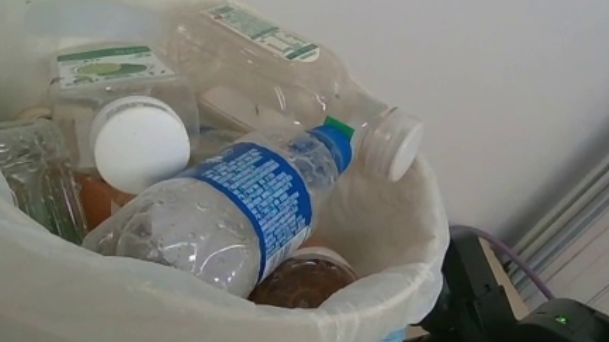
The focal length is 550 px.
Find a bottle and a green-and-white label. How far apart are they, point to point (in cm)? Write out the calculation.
Bottle: at (224, 223), depth ≈ 20.6 cm
Green-and-white label: at (277, 40), depth ≈ 32.5 cm
Offset in the image plane ≈ 10.1 cm
Depth offset = 32.5 - 20.6 = 11.9 cm
Total distance = √(offset in the image plane² + depth offset²) = √(10.1² + 11.9²) = 15.6 cm
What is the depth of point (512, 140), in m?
0.863
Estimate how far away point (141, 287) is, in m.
0.161
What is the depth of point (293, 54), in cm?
31.6
